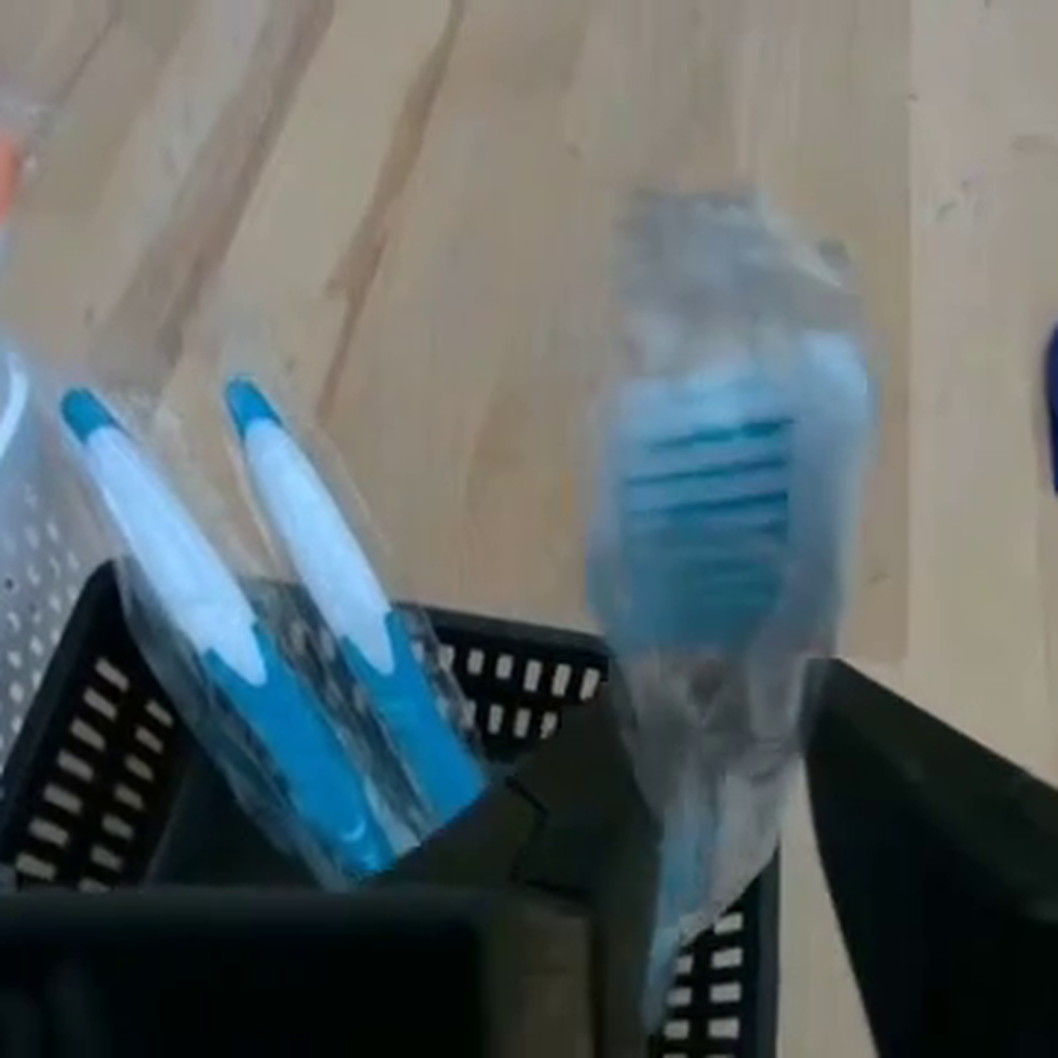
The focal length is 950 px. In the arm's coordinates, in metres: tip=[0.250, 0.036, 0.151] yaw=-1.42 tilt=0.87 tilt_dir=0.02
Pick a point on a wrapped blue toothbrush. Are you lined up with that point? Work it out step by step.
Wrapped blue toothbrush: at (706, 559)
Where the gripper would land, going straight down: (727, 693)
Error right in the image ≈ -0.007 m
Error up in the image ≈ 0.004 m
Image right, in the arm's axes = (cos(yaw), sin(yaw)) = (cos(-1.42), sin(-1.42)) = (0.150, -0.989)
Image up, in the arm's axes = (-sin(yaw), cos(yaw)) = (0.989, 0.150)
Move = error right × image right + error up × image up = -0.007 × (0.150, -0.989) + 0.004 × (0.989, 0.150) = (0.003, 0.008) m
Target = tip + move = (0.250, 0.036) + (0.003, 0.008) = (0.253, 0.044) m
Distance to move = √(0.003² + 0.008²) = 0.009 m
Lined up (within 0.02 m)? 0.009 < 0.02, so yes
